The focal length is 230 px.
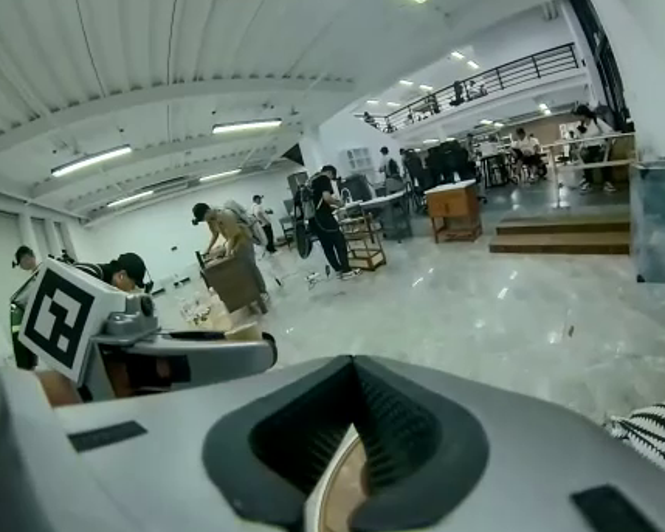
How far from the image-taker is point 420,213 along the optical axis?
3.723m

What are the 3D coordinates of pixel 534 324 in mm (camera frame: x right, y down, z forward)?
(1189, 391, 1113)

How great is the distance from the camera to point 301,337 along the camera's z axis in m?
1.960

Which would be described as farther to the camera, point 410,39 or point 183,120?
point 183,120

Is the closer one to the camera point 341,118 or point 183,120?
point 183,120

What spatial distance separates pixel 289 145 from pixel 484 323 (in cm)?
475.4

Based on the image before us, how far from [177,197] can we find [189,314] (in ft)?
14.329

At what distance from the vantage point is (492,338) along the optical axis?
1.189m

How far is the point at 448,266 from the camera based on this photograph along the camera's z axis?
2.265 metres

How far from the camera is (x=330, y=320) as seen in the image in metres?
2.076

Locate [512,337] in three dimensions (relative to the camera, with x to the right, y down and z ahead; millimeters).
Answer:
(1020, 443, 1121)

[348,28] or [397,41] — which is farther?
[397,41]

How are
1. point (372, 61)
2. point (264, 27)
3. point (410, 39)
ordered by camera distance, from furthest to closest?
point (372, 61) → point (410, 39) → point (264, 27)

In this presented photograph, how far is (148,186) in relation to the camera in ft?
14.072

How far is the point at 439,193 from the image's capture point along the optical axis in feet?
8.691

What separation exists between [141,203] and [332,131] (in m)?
4.404

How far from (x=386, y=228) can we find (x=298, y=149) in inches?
101.78

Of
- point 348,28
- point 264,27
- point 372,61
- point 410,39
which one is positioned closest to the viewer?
point 264,27

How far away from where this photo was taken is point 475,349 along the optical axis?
1180mm

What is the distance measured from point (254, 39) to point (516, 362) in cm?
327.3

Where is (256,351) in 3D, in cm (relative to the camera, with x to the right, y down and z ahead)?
(-5.8, 6.5, 17.6)

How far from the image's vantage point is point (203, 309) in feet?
4.831

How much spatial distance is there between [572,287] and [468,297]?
0.786 meters
